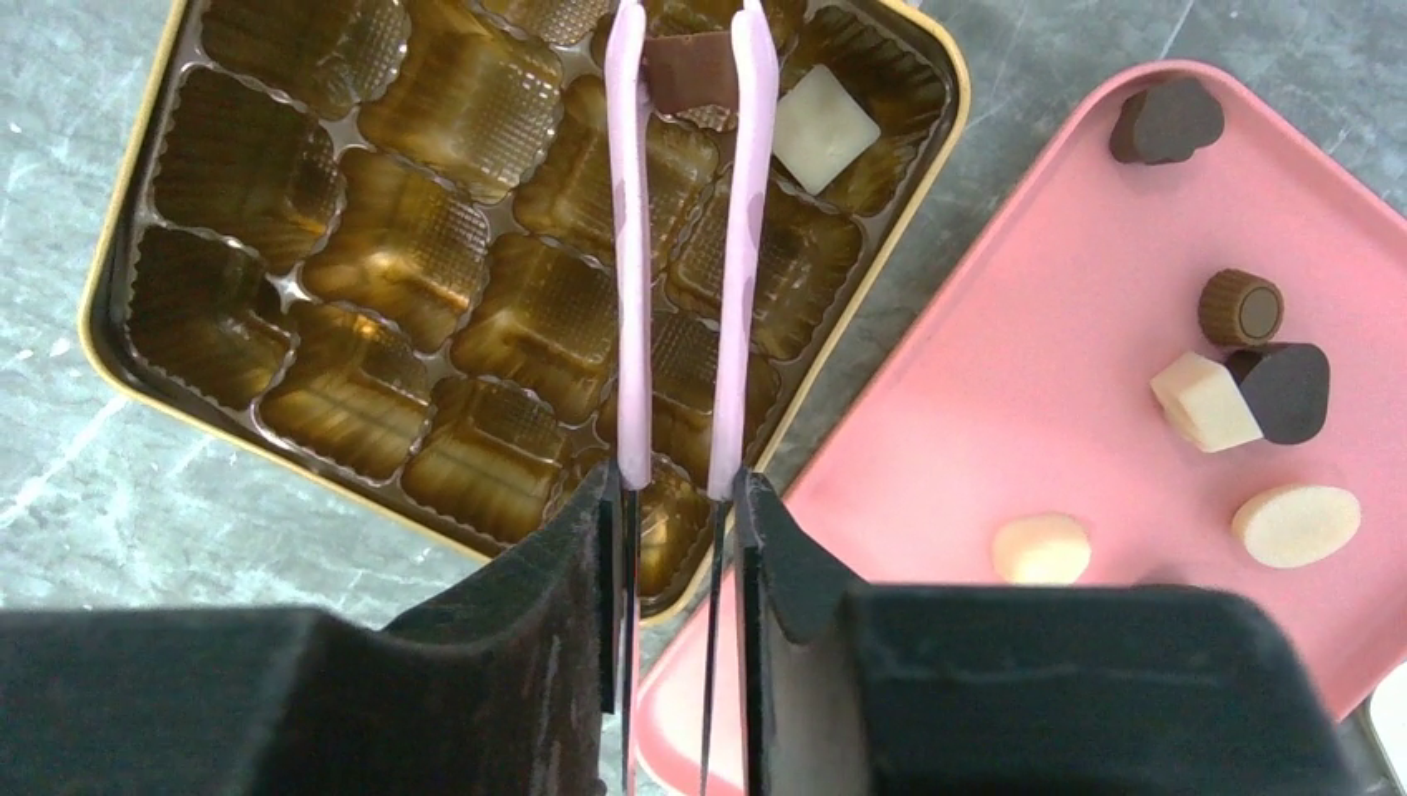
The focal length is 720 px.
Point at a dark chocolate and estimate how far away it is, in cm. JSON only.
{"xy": [1281, 368], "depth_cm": 22.7}
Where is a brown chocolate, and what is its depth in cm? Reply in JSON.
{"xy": [1170, 123], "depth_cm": 21.0}
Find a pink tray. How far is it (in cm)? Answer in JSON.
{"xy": [1004, 427], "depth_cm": 25.0}
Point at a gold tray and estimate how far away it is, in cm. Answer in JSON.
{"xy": [349, 302], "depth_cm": 19.7}
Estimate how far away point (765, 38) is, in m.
0.135
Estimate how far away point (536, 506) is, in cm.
23.0
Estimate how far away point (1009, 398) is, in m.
0.248
